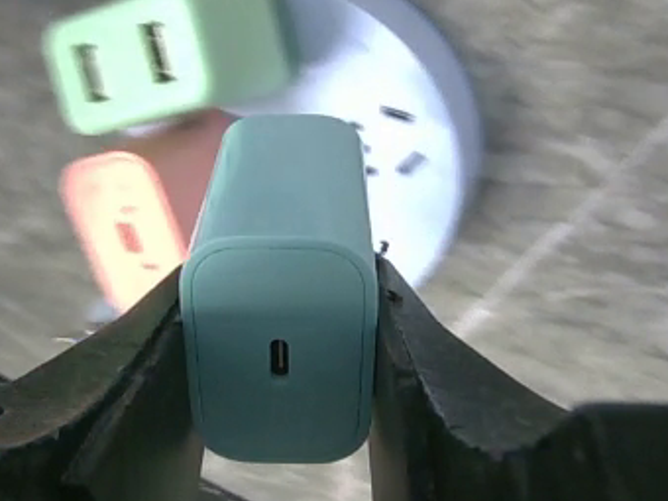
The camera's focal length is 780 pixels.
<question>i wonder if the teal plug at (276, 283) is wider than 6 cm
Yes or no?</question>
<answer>No.</answer>
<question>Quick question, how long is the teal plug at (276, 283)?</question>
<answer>5.8 cm.</answer>
